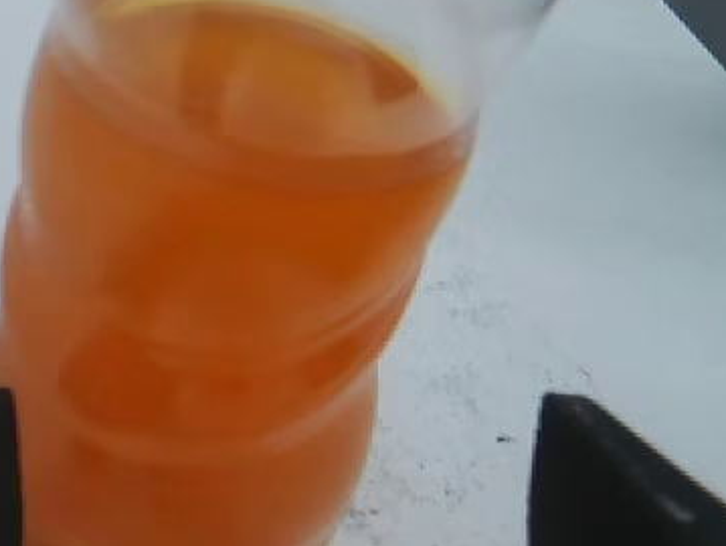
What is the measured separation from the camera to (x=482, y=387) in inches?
9.05

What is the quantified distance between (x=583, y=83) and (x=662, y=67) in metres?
0.047

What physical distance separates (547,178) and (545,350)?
3.24 inches

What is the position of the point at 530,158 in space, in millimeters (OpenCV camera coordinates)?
(52, -36, 320)

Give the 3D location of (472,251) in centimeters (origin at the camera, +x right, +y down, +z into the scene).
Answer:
(2.9, -0.6, 27.1)

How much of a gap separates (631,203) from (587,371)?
0.087 meters

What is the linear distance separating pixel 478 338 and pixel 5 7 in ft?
0.588

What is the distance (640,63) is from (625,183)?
10.0 cm

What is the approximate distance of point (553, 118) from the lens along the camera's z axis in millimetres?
347

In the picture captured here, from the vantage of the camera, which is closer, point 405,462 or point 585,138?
point 405,462

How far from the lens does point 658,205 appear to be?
316 mm

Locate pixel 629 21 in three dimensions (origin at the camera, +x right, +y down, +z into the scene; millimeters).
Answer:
(113, -108, 434)

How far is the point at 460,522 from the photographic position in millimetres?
197

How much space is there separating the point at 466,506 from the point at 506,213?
4.37 inches

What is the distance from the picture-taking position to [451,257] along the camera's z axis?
26.7cm

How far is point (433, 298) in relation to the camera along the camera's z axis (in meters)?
0.251

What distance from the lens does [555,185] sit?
0.311 metres

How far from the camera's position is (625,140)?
0.346 m

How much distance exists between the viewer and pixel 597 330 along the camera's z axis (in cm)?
25.8
